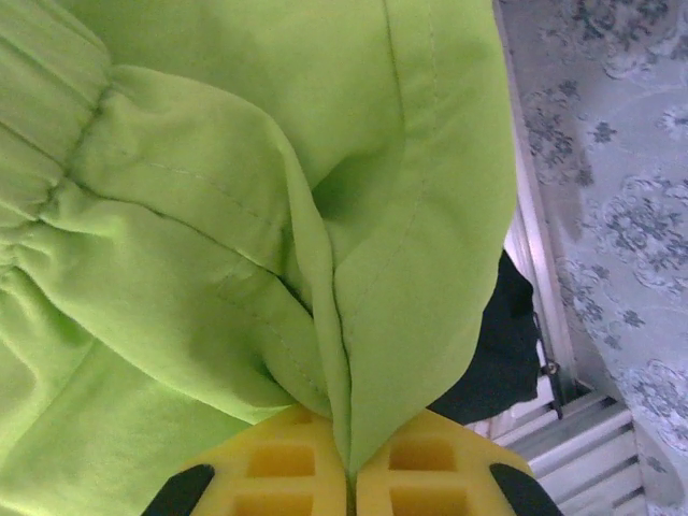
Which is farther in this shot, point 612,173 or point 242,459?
point 612,173

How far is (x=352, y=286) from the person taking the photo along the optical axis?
81 millimetres

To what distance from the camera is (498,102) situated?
81 millimetres

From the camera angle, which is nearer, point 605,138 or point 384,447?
point 384,447

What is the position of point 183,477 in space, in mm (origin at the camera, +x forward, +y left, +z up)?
(60, 23, -32)

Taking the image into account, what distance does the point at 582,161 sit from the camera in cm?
24.6

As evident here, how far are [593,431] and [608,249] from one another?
12.9 cm

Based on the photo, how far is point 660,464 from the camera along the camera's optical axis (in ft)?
0.913

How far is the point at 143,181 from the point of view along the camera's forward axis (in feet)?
0.270

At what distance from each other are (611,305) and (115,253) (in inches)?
11.18

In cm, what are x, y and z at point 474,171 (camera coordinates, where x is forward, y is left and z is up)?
(8.2, -2.5, 1.7)

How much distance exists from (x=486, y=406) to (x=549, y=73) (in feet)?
0.669

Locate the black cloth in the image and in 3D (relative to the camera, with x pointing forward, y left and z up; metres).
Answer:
(500, 356), at (0.266, -0.099, -0.062)

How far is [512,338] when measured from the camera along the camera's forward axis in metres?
0.273

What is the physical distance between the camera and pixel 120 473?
0.337ft

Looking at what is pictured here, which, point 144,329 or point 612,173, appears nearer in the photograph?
point 144,329

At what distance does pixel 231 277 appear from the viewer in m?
0.088

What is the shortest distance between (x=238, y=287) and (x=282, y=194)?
0.022 metres
